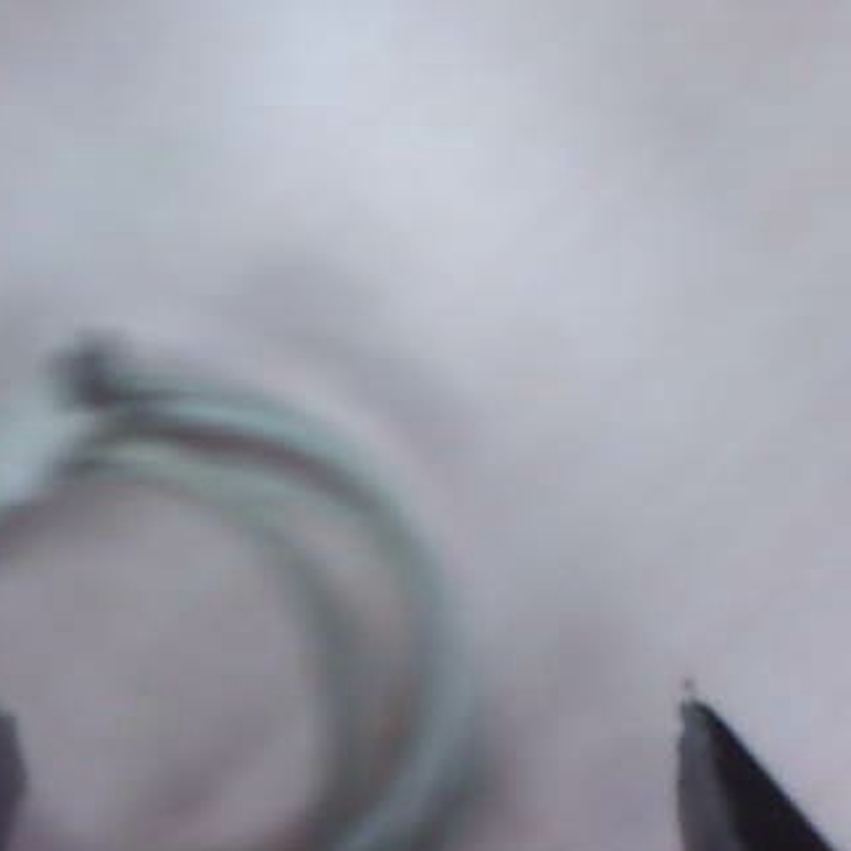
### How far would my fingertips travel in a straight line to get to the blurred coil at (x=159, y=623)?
about 5.6 centimetres

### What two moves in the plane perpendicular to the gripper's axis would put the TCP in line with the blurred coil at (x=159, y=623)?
2.7 centimetres to the left, 2.9 centimetres down

